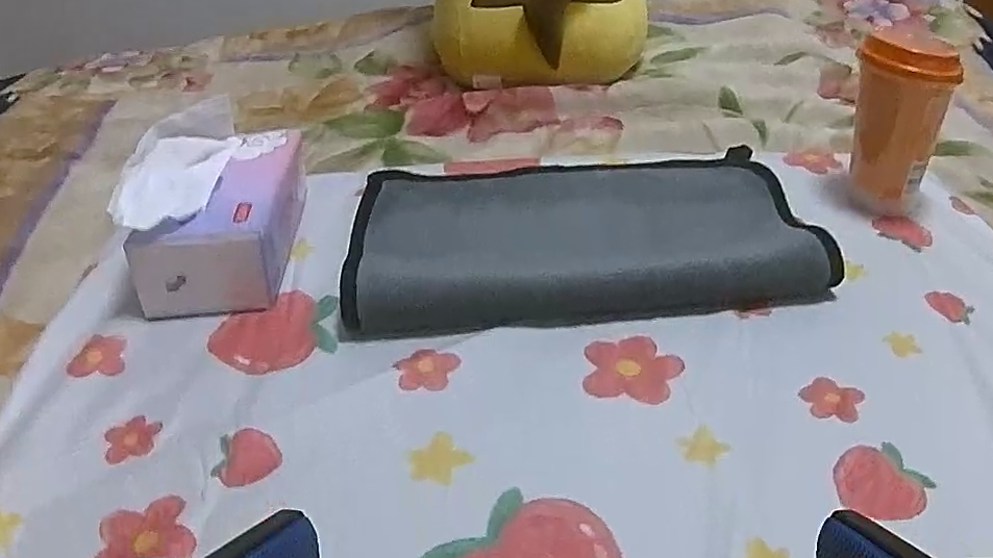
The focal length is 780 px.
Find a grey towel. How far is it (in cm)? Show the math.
Position in the image: (582, 249)
Edge pixels: (345, 258), (820, 226)
Apparent size = √((820 − 345)² + (258 − 226)²) = 476 px
Physical size ≈ 30.2 cm
Depth = focal length × physical size ÷ apparent size = 780 × 30.2 ÷ 476 = 49.5 cm
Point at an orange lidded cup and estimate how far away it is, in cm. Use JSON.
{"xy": [900, 119], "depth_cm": 51.0}
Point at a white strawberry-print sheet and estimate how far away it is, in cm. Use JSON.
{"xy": [567, 452], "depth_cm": 36.1}
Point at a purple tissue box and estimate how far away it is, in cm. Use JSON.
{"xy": [218, 223], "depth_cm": 41.7}
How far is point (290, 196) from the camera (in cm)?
49.4
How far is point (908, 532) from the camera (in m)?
0.32
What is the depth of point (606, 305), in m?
0.44
